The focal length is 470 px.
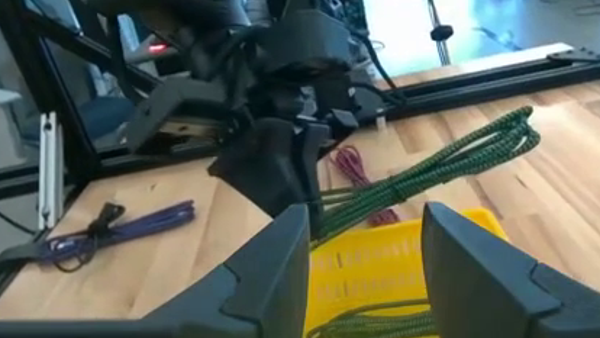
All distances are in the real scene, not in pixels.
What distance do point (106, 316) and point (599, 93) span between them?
0.607 m

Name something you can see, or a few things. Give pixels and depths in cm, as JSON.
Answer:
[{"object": "yellow basket", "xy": [365, 270], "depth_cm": 34.5}]

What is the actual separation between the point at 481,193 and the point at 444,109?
0.700 feet

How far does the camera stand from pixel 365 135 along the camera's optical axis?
0.608m

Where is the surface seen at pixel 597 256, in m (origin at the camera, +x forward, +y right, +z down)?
(0.342, 0.223, 0.065)

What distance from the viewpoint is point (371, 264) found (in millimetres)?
345

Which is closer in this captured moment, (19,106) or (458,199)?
(458,199)

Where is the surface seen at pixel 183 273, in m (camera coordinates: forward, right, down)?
(0.439, -0.105, 0.094)

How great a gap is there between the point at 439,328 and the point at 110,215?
0.487 meters

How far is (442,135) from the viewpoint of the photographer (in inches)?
22.17

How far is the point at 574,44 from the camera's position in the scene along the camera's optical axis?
2.967m

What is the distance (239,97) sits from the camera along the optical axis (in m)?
0.289

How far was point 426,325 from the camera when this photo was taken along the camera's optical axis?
0.888 feet

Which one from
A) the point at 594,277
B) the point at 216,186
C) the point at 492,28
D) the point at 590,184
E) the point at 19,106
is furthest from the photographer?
the point at 492,28

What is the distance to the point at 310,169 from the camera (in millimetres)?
310

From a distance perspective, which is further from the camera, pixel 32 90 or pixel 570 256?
pixel 32 90

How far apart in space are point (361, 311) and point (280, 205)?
0.087m

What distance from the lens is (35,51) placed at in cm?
57.7
